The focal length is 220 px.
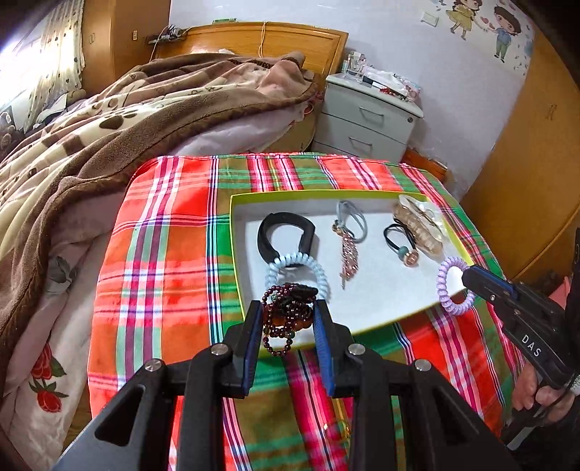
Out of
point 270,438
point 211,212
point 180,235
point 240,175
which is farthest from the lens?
point 240,175

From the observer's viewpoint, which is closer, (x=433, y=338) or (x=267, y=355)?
(x=267, y=355)

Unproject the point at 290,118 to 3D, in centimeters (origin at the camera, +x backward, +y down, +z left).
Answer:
(-61.8, -41.2, -1.2)

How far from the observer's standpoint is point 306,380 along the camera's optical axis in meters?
0.147

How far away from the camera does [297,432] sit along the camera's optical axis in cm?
12.1

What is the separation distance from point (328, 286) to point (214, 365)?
0.148m

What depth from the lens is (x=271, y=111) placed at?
51.9 cm

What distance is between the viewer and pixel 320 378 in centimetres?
14.9

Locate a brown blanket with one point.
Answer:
(109, 120)

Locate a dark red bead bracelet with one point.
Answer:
(286, 308)

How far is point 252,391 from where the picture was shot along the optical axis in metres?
0.136

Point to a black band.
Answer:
(285, 232)

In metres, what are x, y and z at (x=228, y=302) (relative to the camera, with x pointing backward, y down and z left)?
(-0.178, 0.045, 0.049)

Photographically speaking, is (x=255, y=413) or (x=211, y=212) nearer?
(x=255, y=413)

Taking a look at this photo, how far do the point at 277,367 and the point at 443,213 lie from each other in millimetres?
358

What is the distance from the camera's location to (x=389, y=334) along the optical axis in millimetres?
180

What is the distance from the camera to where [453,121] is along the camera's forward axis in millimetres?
850

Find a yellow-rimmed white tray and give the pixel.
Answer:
(237,254)

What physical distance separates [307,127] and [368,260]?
30.02 inches

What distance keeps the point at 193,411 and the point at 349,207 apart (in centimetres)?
25.6

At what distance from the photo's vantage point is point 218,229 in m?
0.222

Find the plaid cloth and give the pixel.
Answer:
(163,254)

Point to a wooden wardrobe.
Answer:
[537,163]
